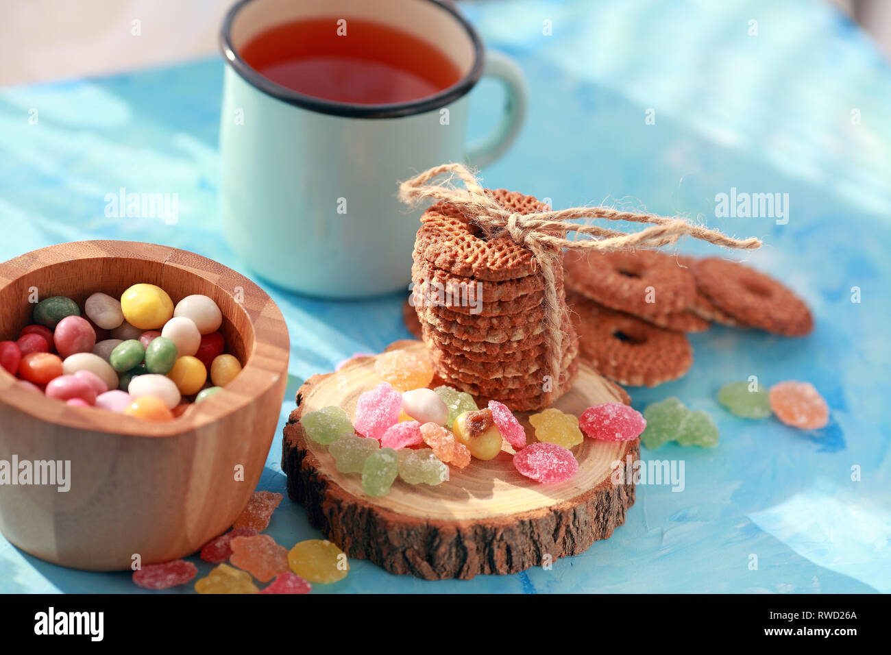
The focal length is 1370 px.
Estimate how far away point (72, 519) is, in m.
0.355
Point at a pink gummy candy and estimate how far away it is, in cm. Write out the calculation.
Location: (612, 423)
Endpoints: (578, 421), (646, 424)
Apparent span = √((646 - 578)² + (424 - 421)²) = 68 px
Actual span ≈ 2.0 cm
Depth = focal length × actual span / apparent span = 1370 × 2.0 / 68 = 40.3 cm
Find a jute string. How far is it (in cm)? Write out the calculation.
Location: (552, 242)
Endpoints: (399, 199), (757, 246)
Apparent span = √((757 - 399)² + (246 - 199)²) = 361 px
Actual span ≈ 10.4 cm
Depth = focal length × actual span / apparent span = 1370 × 10.4 / 361 = 39.5 cm
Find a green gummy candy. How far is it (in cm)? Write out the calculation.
Location: (746, 400)
Endpoints: (718, 391), (772, 411)
Apparent span = √((772 - 718)² + (411 - 391)²) = 58 px
Actual span ≈ 2.0 cm
Depth = focal length × actual span / apparent span = 1370 × 2.0 / 58 = 47.2 cm
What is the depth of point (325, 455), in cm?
39.3
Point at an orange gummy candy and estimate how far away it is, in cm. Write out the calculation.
Location: (404, 370)
Endpoints: (374, 363), (432, 376)
Apparent span = √((432 - 374)² + (376 - 363)²) = 59 px
Actual span ≈ 1.8 cm
Depth = focal length × actual span / apparent span = 1370 × 1.8 / 59 = 41.8 cm
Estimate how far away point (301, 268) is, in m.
0.467
